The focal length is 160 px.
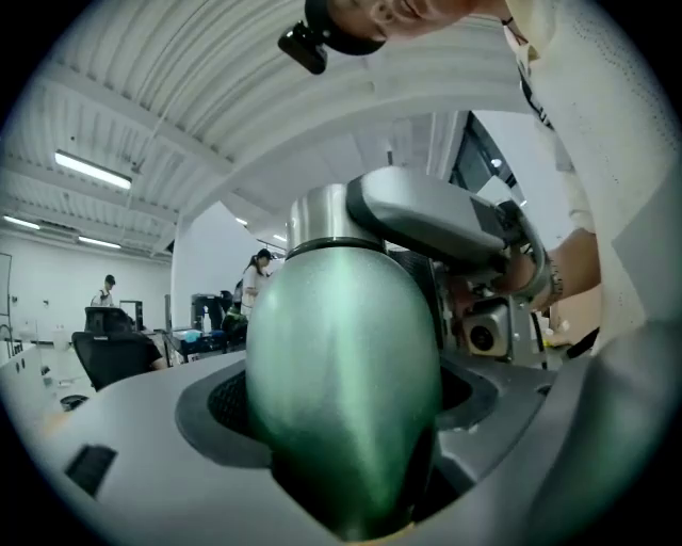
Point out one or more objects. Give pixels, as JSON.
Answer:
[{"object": "travel cup", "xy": [342, 373]}]

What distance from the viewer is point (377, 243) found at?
0.082 meters
